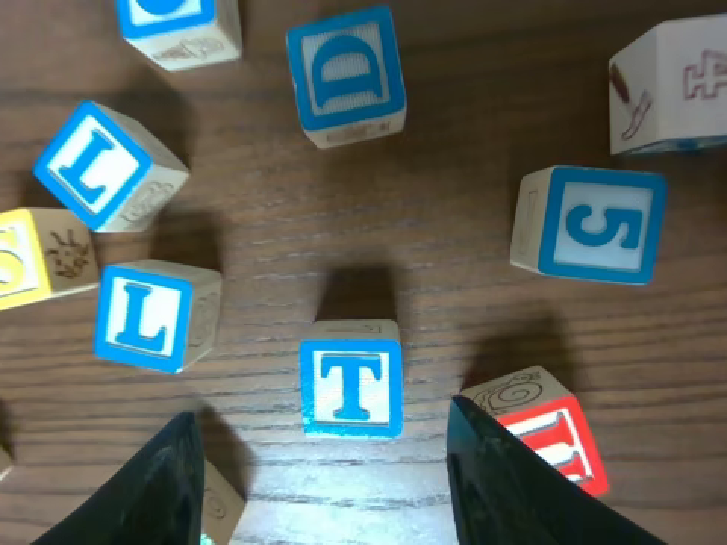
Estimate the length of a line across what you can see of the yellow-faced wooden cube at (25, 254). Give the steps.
Real span ≈ 3.0 cm
Edge pixels: (15, 211), (37, 301)
Span in pixels = √((37 − 15)² + (301 − 211)²) = 93 px
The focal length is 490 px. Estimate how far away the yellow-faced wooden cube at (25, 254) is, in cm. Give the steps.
Depth = focal length × real span ÷ span in pixels = 490 × 3.0 ÷ 93 = 15.8 cm
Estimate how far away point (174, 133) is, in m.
0.179
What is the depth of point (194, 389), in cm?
18.6
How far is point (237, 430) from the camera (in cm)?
18.5
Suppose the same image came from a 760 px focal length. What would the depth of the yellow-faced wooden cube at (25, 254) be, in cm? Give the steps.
Depth = focal length × real span ÷ span in pixels = 760 × 3.0 ÷ 93 = 24.5 cm
